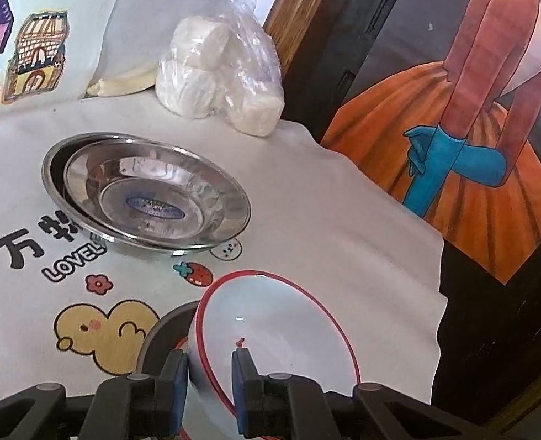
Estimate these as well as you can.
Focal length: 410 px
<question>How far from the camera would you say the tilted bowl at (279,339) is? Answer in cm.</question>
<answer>19.3 cm</answer>
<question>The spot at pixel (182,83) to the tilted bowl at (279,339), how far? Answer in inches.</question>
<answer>16.8 in</answer>
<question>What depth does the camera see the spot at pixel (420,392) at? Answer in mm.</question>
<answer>324 mm</answer>
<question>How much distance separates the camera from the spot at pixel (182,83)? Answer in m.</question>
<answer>0.524 m</answer>
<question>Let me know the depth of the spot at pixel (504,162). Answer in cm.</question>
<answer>84.4 cm</answer>
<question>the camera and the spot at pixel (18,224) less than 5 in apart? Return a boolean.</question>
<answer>false</answer>
